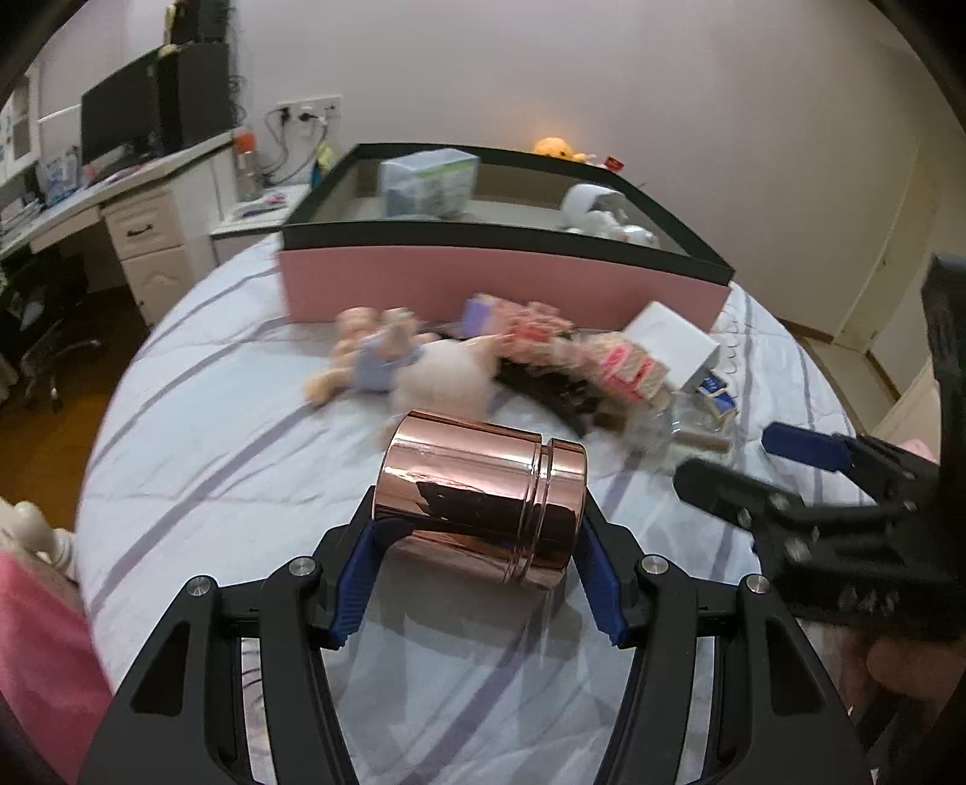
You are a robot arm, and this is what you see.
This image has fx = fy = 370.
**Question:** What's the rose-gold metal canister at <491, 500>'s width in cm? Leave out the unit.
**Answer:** 5.3

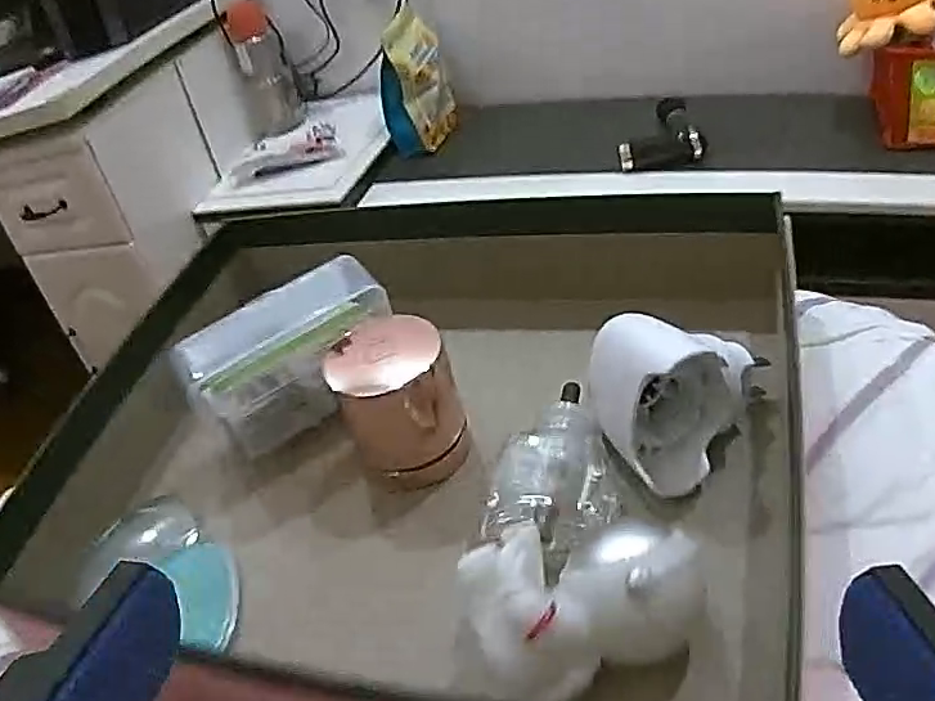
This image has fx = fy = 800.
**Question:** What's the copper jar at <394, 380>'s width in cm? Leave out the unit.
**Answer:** 4.2

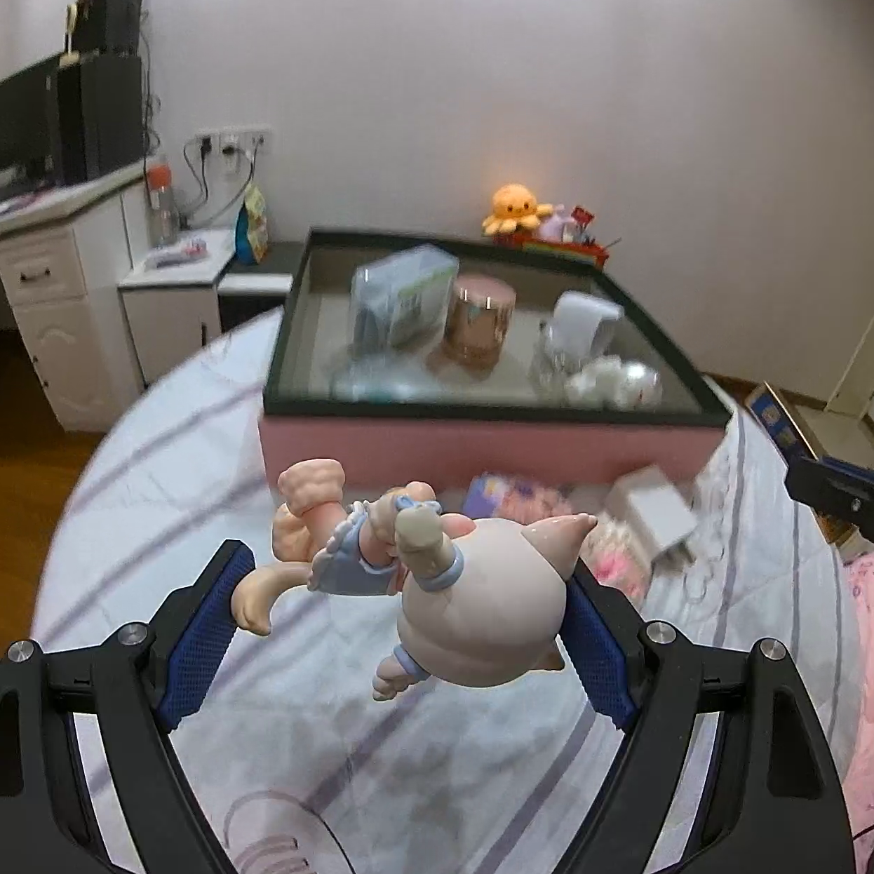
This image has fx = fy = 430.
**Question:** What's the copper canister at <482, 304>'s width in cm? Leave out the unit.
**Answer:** 4.4

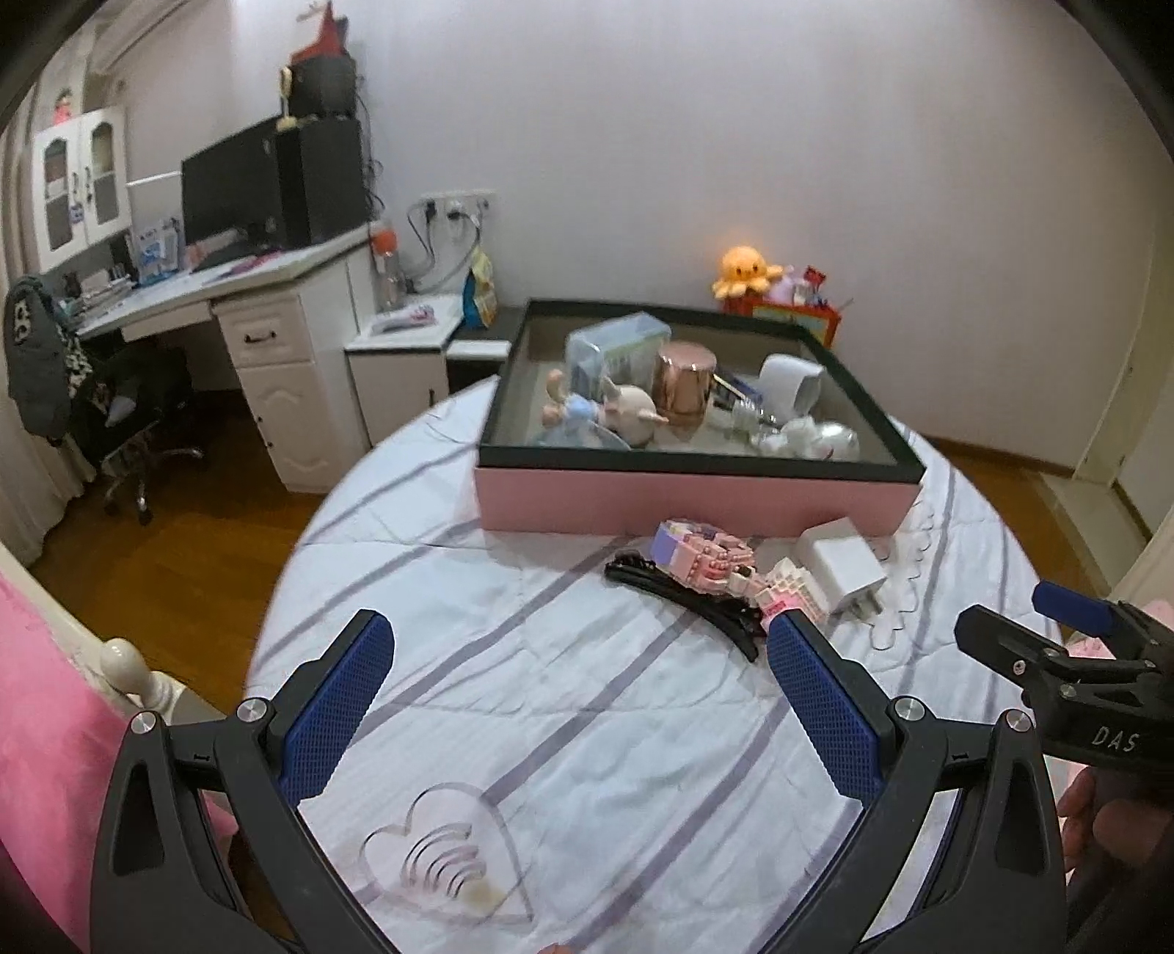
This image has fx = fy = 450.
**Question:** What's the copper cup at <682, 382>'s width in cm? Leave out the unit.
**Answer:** 4.3

